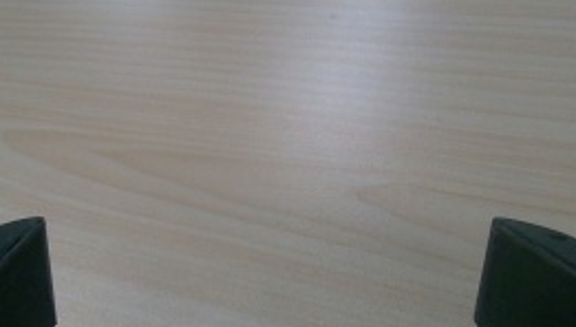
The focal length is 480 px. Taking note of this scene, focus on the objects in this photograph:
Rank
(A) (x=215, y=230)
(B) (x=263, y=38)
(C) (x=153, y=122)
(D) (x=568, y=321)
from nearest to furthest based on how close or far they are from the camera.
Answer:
(D) (x=568, y=321) → (A) (x=215, y=230) → (C) (x=153, y=122) → (B) (x=263, y=38)

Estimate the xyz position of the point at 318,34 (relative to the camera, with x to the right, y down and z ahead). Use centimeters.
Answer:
(1.3, -6.1, 23.7)

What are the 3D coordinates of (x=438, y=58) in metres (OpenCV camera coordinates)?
(0.062, -0.044, 0.219)

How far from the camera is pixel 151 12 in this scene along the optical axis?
263 millimetres

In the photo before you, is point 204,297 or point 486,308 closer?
point 486,308

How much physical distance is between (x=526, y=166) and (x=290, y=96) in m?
0.088

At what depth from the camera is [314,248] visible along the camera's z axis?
14.6cm

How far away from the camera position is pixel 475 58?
0.218 m

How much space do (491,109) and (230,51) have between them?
0.113m

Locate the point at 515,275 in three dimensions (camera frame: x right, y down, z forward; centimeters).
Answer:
(3.6, 1.8, 8.2)

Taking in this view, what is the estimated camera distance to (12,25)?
0.259 meters

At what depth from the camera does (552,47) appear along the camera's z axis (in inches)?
8.77

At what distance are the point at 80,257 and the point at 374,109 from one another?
12.2cm

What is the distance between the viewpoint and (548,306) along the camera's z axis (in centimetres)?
7.5

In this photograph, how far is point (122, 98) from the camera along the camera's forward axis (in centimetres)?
20.4

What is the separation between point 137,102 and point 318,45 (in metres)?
0.087

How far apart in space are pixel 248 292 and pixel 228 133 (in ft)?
0.234

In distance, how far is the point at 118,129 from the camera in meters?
0.189

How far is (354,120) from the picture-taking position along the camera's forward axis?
19.0 centimetres

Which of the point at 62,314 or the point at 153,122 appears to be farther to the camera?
the point at 153,122

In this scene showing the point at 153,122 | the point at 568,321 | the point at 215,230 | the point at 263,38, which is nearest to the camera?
the point at 568,321

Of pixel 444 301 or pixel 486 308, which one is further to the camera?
pixel 444 301
